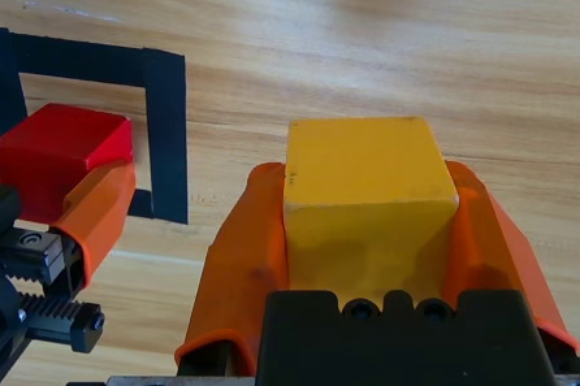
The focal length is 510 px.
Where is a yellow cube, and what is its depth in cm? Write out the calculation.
Location: (371, 203)
Opposite edges: (284, 213), (455, 209)
Apparent size = sqrt((455 - 284)^2 + (213 - 209)^2) = 171 px
Real size ≈ 3.9 cm
Depth = focal length * real size / apparent size = 510 * 3.9 / 171 = 11.6 cm
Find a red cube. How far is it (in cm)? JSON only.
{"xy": [61, 142], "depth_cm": 21.5}
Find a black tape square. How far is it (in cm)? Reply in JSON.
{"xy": [4, 53], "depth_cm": 24.1}
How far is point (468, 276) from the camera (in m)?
0.103
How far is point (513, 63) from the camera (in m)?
0.234
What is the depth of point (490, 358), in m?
0.071
